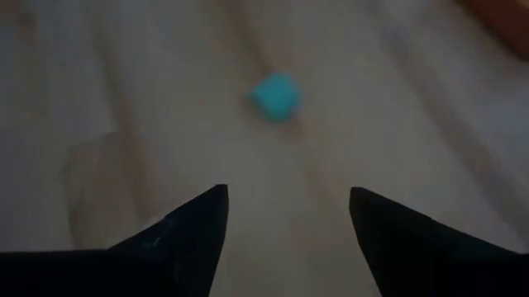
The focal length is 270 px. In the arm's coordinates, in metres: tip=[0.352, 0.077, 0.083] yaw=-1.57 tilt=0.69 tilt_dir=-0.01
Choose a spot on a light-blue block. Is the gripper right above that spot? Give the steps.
Light-blue block: at (276, 95)
Spot straight below the gripper: (281, 218)
Gap right in the image ≈ -0.003 m
Gap up in the image ≈ 0.096 m
Image right, in the arm's axes = (cos(yaw), sin(yaw)) = (cos(-1.57), sin(-1.57)) = (0.001, -1.000)
Image up, in the arm's axes = (-sin(yaw), cos(yaw)) = (1.000, 0.001)
Move = gap right × image right + gap up × image up = -0.003 × (0.001, -1.000) + 0.096 × (1.000, 0.001) = (0.096, 0.003) m
Target = tip + move = (0.352, 0.077) + (0.096, 0.003) = (0.448, 0.080) m
Distance to move = √(0.096² + 0.003²) = 0.096 m
Lined up (within 0.02 m)? 0.096 ≥ 0.02, so no
